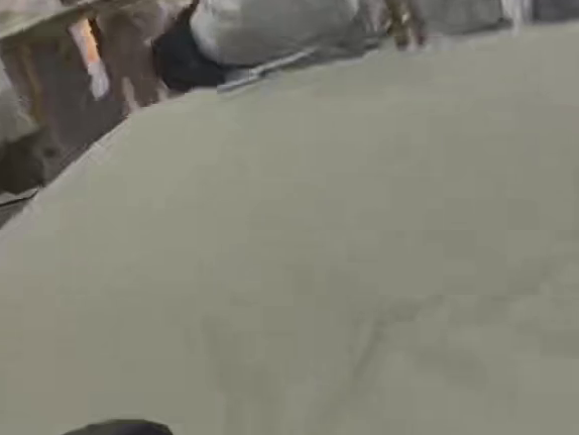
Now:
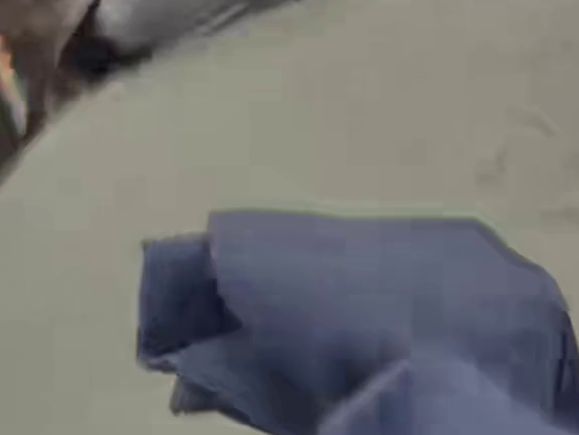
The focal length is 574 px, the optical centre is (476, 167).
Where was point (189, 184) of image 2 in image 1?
[250, 219]
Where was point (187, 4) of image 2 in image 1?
[277, 30]
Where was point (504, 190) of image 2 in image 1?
[539, 293]
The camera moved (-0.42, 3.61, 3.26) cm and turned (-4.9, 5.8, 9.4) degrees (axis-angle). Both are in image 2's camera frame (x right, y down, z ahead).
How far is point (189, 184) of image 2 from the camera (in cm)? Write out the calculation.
Match in image 1: (250, 219)
Lens distortion: too large to triangulate
Depth by eye ≈ 56.4 cm
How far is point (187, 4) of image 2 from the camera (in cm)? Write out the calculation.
Match in image 1: (277, 30)
Lens distortion: too large to triangulate
Depth by eye ≈ 122.1 cm
